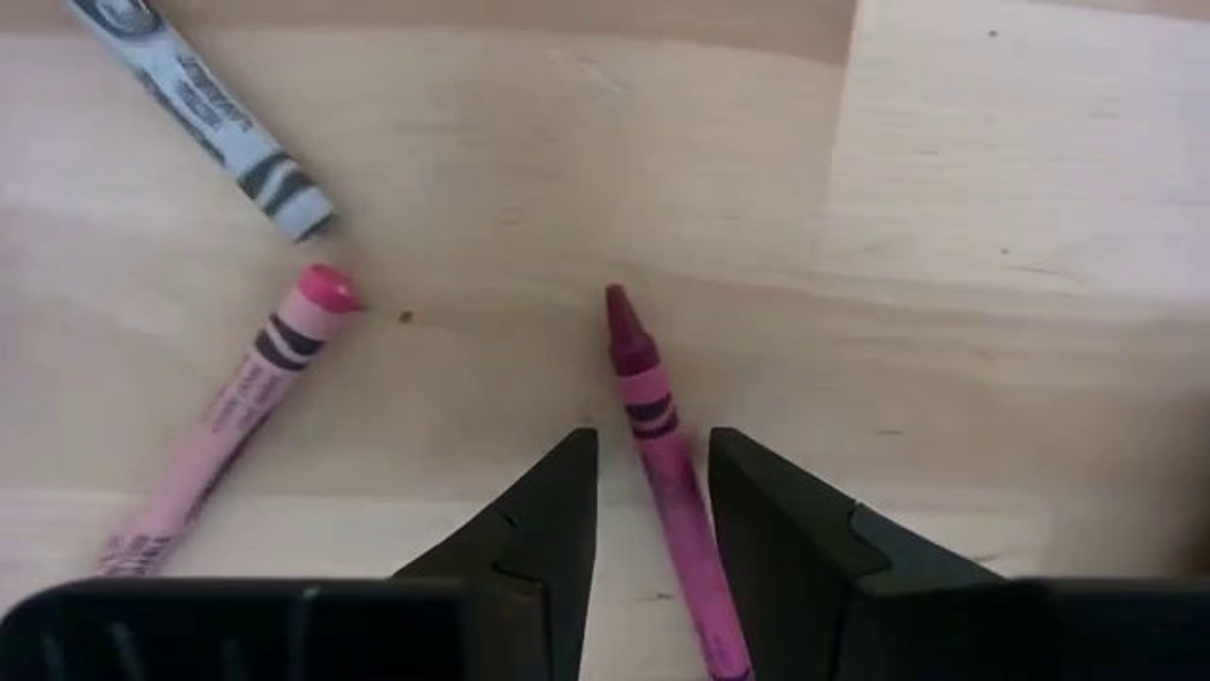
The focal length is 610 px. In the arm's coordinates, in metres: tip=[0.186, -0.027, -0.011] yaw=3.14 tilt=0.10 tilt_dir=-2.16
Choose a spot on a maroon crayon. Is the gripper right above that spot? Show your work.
Maroon crayon: at (634, 369)
Spot straight below the gripper: (659, 448)
Gap right in the picture: about -0.005 m
Gap up in the picture: about 0.016 m
Picture right, in the arm's axes = (cos(yaw), sin(yaw)) = (cos(3.14), sin(3.14)) = (-1.000, 0.002)
Picture up, in the arm's axes = (-sin(yaw), cos(yaw)) = (-0.002, -1.000)
Move = gap right * picture right + gap up * picture up = -0.005 * (-1.000, 0.002) + 0.016 * (-0.002, -1.000) = (0.005, -0.016) m
New position = tip + move = (0.186, -0.027) + (0.005, -0.016) = (0.191, -0.043) m
Length of the move = sqrt(0.005^2 + (-0.016)^2) = 0.017 m
Lined up (within 0.02 m)? 0.017 < 0.02, so yes
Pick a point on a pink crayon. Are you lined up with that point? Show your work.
Pink crayon: at (225, 426)
Spot straight below the gripper: (659, 448)
Gap right in the picture: about -0.072 m
Gap up in the picture: about 0.008 m
Picture right, in the arm's axes = (cos(yaw), sin(yaw)) = (cos(3.14), sin(3.14)) = (-1.000, 0.002)
Picture up, in the arm's axes = (-sin(yaw), cos(yaw)) = (-0.002, -1.000)
Move = gap right * picture right + gap up * picture up = -0.072 * (-1.000, 0.002) + 0.008 * (-0.002, -1.000) = (0.072, -0.008) m
New position = tip + move = (0.186, -0.027) + (0.072, -0.008) = (0.258, -0.035) m
Length of the move = sqrt(0.072^2 + (-0.008)^2) = 0.072 m
Lined up (within 0.02 m)? 0.072 >= 0.02, so no
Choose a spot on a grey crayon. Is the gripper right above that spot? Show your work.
Grey crayon: at (208, 114)
Spot straight below the gripper: (659, 448)
Gap right in the picture: about -0.065 m
Gap up in the picture: about 0.055 m
Picture right, in the arm's axes = (cos(yaw), sin(yaw)) = (cos(3.14), sin(3.14)) = (-1.000, 0.002)
Picture up, in the arm's axes = (-sin(yaw), cos(yaw)) = (-0.002, -1.000)
Move = gap right * picture right + gap up * picture up = -0.065 * (-1.000, 0.002) + 0.055 * (-0.002, -1.000) = (0.065, -0.055) m
New position = tip + move = (0.186, -0.027) + (0.065, -0.055) = (0.251, -0.082) m
Length of the move = sqrt(0.065^2 + (-0.055)^2) = 0.085 m
Lined up (within 0.02 m)? 0.085 >= 0.02, so no
